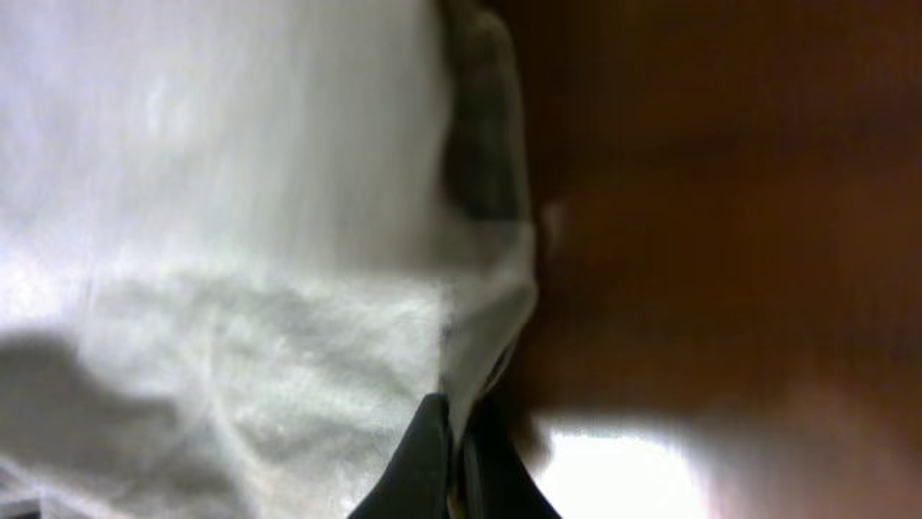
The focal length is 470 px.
Looking at the image, is the fabric at pixel [261, 267] situated on the gripper's left or right? I'd say left.
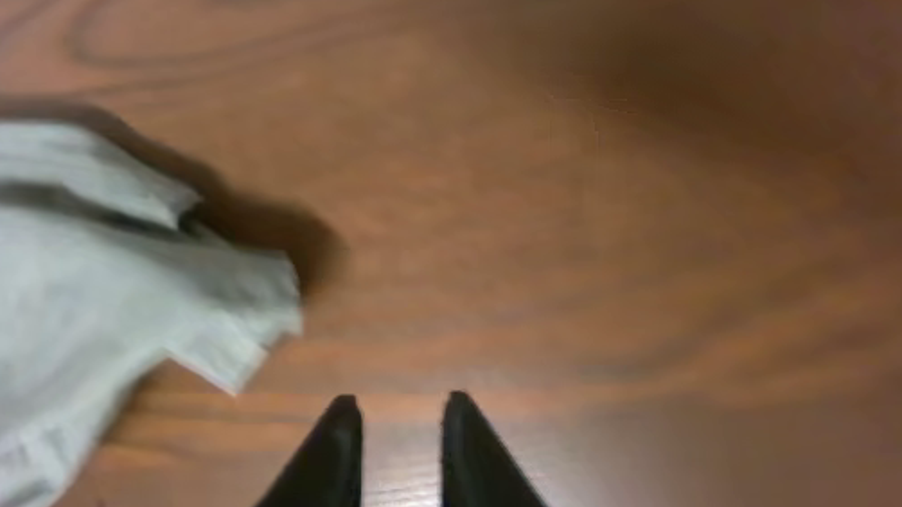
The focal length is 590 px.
Looking at the image, is the fabric at pixel [26, 283] situated on the gripper's left or right? I'd say left.
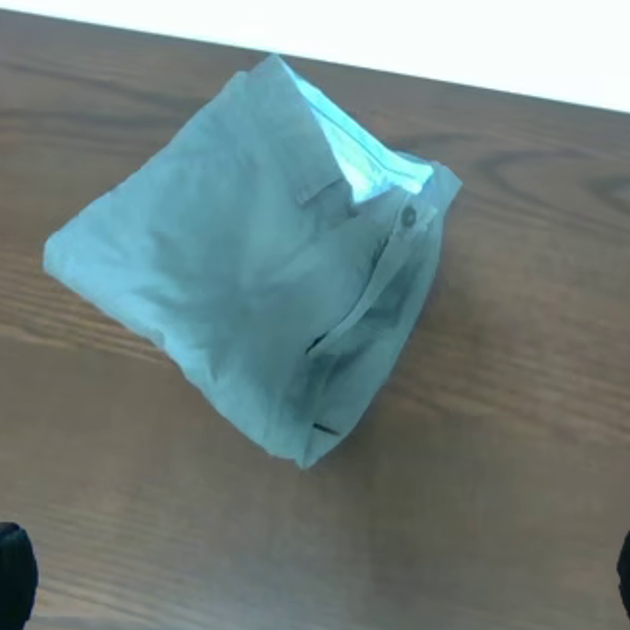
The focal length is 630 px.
Looking at the image, is the fabric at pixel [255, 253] situated on the gripper's left or right? I'd say left.
